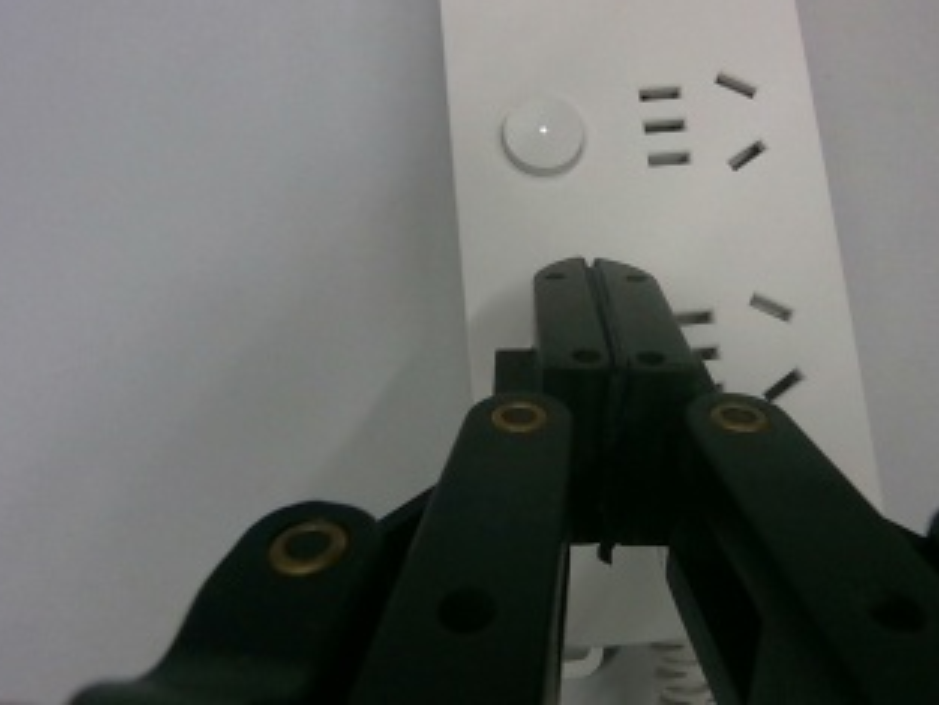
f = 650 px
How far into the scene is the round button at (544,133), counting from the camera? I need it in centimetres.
Approximately 11.7 cm
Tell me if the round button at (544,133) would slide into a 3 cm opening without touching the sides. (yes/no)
Yes
